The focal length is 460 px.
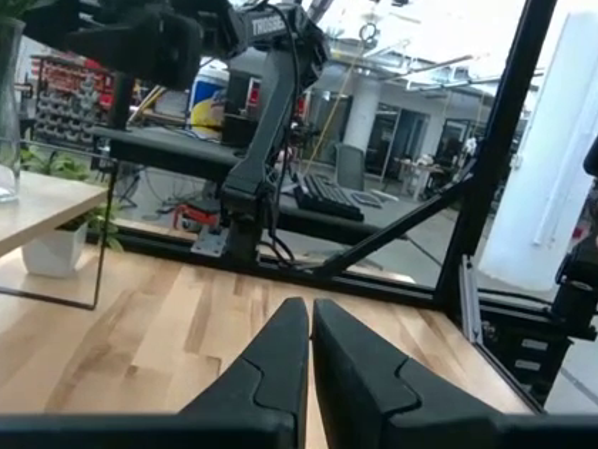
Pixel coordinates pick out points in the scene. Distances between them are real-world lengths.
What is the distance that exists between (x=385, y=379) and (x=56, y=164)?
2.345 feet

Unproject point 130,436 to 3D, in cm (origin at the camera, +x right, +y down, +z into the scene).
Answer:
(-1.3, 1.6, 3.4)

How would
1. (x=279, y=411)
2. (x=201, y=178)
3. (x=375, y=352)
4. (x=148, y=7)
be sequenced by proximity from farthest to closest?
(x=201, y=178) → (x=148, y=7) → (x=375, y=352) → (x=279, y=411)

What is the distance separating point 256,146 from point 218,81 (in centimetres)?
101.2

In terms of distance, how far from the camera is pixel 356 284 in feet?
3.03

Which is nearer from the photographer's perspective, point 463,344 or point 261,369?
point 261,369

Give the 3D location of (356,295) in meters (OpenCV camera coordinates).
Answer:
(0.111, 0.140, 0.911)

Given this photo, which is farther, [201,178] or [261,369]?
[201,178]

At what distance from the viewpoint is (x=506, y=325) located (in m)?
0.92

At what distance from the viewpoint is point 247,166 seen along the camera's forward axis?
0.75 meters

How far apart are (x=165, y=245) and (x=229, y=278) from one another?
5.58 inches

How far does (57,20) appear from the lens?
1.339 ft

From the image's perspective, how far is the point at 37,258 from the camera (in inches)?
24.82

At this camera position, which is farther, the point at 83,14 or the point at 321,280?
the point at 321,280

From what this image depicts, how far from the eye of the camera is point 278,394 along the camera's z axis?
0.203 feet

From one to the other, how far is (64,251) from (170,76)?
14.39 inches

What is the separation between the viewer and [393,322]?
812mm

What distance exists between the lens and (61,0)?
0.41 m

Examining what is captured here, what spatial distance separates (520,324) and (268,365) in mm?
964

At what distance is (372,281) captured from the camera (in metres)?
0.97

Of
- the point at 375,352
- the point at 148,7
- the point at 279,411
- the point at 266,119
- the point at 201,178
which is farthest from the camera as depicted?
the point at 201,178

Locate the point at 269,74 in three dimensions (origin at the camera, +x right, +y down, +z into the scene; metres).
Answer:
(-0.048, -0.240, 0.747)

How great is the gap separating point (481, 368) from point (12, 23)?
74.1 cm
